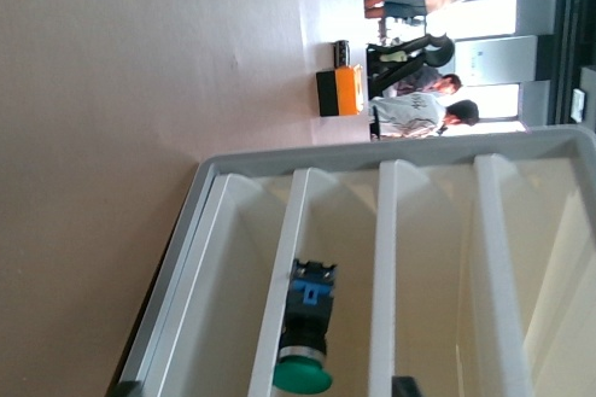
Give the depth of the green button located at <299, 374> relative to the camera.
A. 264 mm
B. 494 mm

A

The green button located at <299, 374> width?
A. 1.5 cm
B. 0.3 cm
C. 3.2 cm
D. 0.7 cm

C

